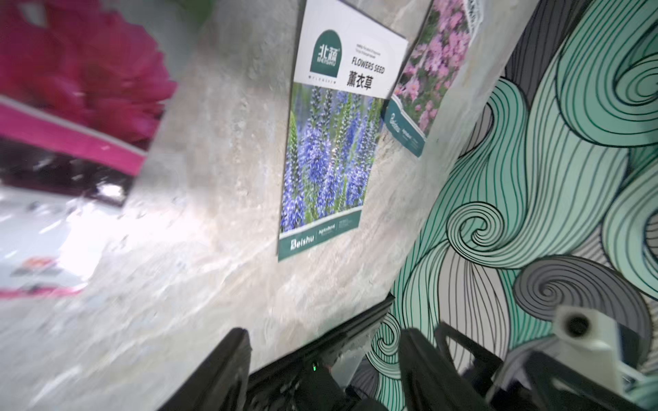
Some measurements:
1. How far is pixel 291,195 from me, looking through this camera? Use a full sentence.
The camera sees pixel 291,195 at a depth of 18.5 cm.
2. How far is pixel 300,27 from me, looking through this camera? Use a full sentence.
The camera sees pixel 300,27 at a depth of 13.5 cm.
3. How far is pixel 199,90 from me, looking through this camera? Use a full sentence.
The camera sees pixel 199,90 at a depth of 11.4 cm.
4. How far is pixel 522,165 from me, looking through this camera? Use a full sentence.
The camera sees pixel 522,165 at a depth of 44.9 cm.
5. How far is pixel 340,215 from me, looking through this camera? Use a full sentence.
The camera sees pixel 340,215 at a depth of 24.7 cm.
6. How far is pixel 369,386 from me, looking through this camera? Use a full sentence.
The camera sees pixel 369,386 at a depth of 63.4 cm.
